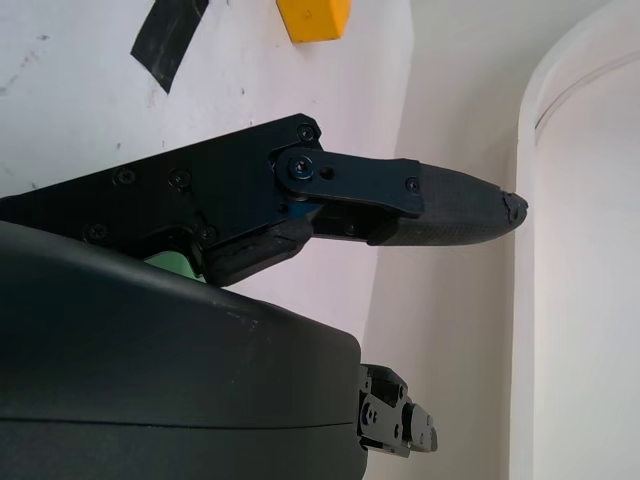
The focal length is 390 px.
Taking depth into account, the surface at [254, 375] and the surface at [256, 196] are 3.5 centimetres apart.
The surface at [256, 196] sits 8.1 centimetres from the camera.
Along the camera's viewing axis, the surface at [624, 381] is 53.4 centimetres out.
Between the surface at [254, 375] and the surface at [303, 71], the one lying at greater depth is the surface at [303, 71].
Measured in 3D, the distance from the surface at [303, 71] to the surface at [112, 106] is 23.0 centimetres.
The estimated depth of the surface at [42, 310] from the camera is 4.9 centimetres.
